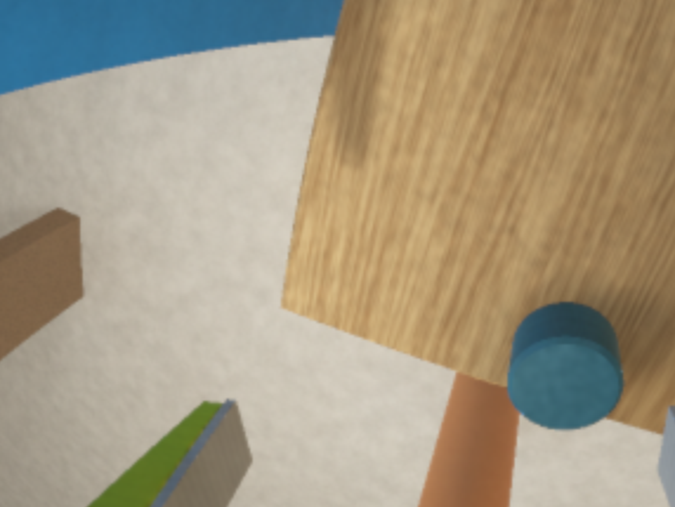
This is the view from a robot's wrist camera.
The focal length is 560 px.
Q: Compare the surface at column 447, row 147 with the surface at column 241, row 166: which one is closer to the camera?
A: Measured from the camera, the closer of the surface at column 447, row 147 and the surface at column 241, row 166 is the surface at column 447, row 147.
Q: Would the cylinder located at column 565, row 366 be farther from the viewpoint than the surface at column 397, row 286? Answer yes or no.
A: No
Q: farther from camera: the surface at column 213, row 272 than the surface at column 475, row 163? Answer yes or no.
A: Yes
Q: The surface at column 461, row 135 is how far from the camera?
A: The surface at column 461, row 135 lies at roughly 0.147 m from the camera.
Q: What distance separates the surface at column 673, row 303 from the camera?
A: The estimated depth of the surface at column 673, row 303 from the camera is 0.141 m.
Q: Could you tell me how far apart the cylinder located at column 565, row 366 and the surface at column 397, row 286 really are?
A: The estimated distance from the surface at column 397, row 286 to the cylinder located at column 565, row 366 is 0.057 m.
